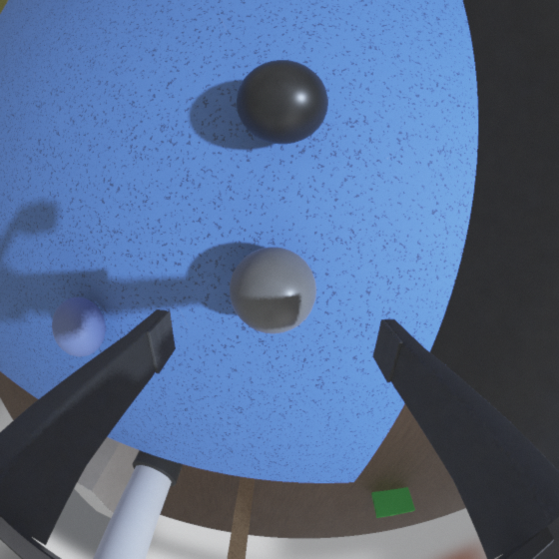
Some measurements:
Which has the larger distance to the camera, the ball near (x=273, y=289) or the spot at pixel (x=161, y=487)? the spot at pixel (x=161, y=487)
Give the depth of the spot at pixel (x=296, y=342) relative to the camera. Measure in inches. about 9.6 inches
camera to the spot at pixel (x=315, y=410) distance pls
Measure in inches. about 10.7 inches
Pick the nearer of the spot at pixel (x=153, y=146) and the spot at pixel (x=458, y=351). the spot at pixel (x=153, y=146)
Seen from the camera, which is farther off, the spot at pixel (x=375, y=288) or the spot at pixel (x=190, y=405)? the spot at pixel (x=190, y=405)
